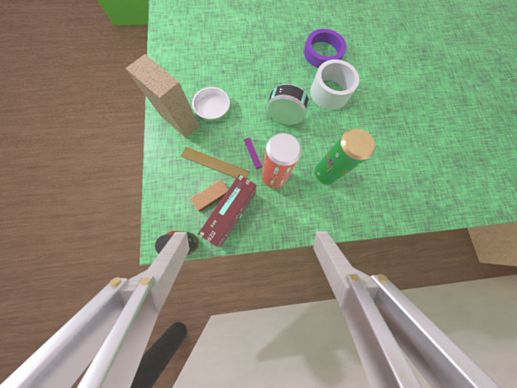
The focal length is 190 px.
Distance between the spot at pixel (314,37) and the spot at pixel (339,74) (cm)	12.8 cm
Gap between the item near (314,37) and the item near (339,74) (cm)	2.5 cm
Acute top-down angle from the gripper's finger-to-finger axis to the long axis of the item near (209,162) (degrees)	22 deg
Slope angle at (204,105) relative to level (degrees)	0 deg
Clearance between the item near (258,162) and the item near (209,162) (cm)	1.5 cm
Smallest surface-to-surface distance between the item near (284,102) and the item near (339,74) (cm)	5.2 cm
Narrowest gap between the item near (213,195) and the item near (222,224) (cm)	0.9 cm
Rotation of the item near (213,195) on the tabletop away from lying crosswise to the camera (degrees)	35 deg
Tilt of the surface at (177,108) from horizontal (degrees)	90 deg
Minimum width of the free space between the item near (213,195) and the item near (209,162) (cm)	1.8 cm
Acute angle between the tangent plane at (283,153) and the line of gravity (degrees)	90 deg
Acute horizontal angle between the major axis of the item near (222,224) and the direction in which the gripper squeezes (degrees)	58 deg
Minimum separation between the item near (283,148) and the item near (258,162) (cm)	0.8 cm
